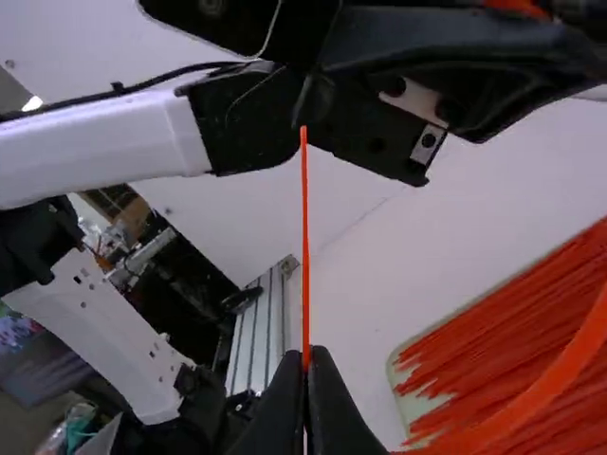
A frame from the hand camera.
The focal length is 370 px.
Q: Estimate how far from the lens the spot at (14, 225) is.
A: 29.1cm
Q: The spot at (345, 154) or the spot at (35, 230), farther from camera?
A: The spot at (35, 230)
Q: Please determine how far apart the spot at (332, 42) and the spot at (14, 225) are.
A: 29.9cm
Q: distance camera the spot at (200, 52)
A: 70.0cm
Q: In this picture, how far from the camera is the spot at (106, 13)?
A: 66.7cm
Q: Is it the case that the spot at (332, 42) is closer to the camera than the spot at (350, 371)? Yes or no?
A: Yes
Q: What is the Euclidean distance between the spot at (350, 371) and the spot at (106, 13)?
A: 74.4cm
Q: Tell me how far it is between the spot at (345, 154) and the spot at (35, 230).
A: 28.8cm
